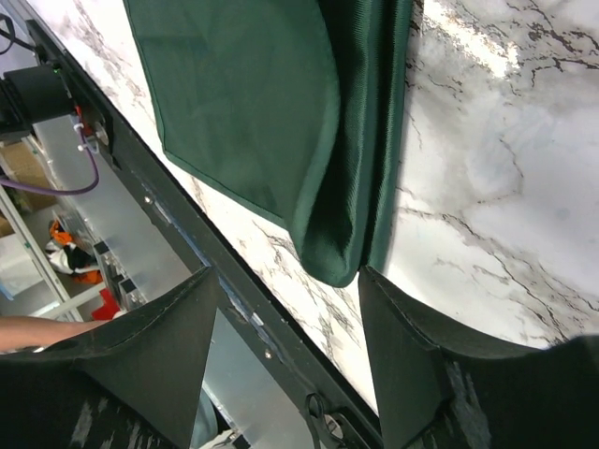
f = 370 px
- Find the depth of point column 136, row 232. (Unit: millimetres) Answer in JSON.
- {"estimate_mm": 591}
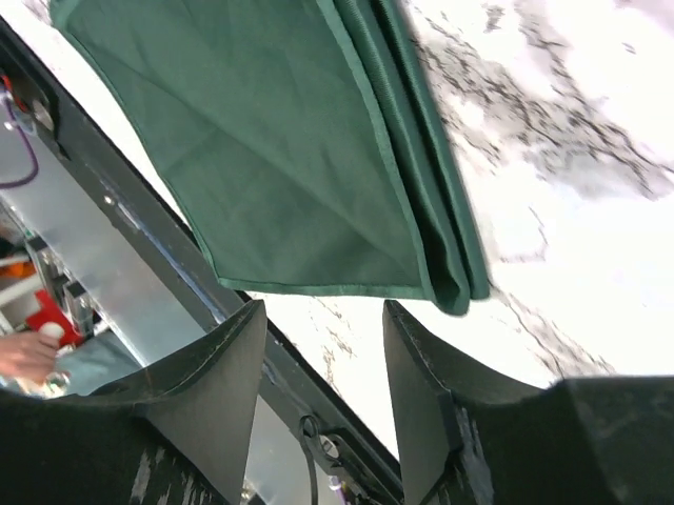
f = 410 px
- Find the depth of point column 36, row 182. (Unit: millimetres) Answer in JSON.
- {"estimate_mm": 597}
